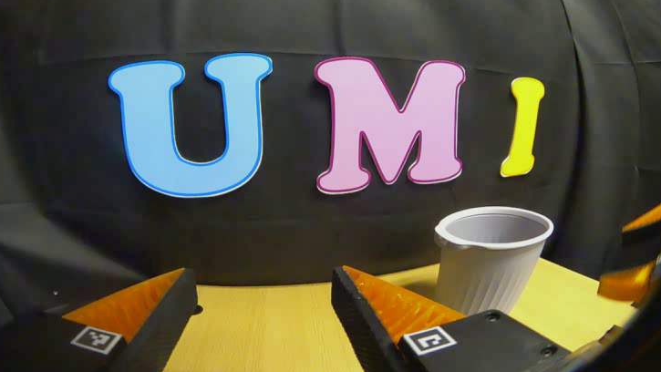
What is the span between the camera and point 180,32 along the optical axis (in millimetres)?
460

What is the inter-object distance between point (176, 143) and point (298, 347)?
1.789 feet

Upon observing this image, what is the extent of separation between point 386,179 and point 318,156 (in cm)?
17.3

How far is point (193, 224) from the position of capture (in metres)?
0.606

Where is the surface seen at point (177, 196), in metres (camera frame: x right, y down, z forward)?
(-0.327, 0.036, 0.571)

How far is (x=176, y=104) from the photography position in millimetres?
507

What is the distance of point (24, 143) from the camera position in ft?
1.361

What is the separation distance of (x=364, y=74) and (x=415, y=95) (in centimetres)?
14.0

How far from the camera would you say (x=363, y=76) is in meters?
0.597

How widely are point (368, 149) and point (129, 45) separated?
0.597 metres

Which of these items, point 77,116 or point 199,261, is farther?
point 199,261

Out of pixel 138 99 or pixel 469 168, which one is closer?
pixel 138 99

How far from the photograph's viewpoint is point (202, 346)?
46.7 cm

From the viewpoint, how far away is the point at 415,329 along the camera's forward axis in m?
0.094

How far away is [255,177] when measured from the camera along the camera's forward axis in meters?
0.609

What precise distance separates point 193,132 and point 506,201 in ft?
3.062

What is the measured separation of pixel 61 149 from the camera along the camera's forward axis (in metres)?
0.459

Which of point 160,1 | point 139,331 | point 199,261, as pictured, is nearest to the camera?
point 139,331

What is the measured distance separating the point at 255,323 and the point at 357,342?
584 mm

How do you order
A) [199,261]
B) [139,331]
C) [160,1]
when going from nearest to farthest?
[139,331] → [160,1] → [199,261]

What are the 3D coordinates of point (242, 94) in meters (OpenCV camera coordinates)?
(-0.173, -0.208, 0.538)

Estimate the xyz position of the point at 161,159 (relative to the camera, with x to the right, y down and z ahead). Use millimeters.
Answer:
(-347, -54, 530)

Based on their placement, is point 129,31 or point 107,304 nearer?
point 107,304
